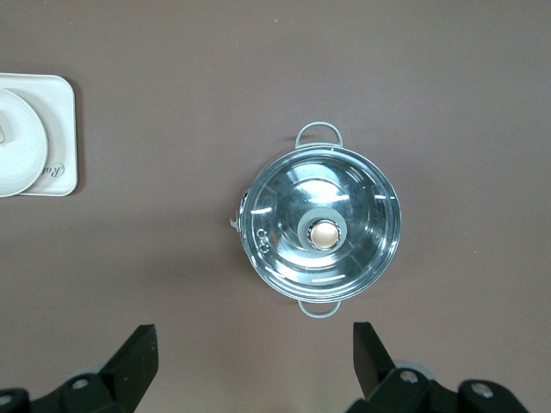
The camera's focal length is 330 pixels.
**How big is the gap between the gripper tips and the lidded pot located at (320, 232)? Use cm. A rough figure will do.**
approx. 31 centimeters

